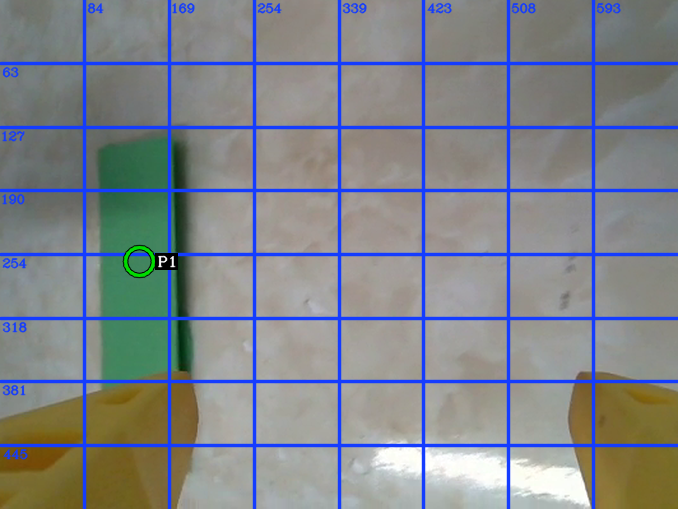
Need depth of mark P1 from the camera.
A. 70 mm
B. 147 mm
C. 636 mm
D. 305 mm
D
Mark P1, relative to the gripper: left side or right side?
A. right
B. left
B
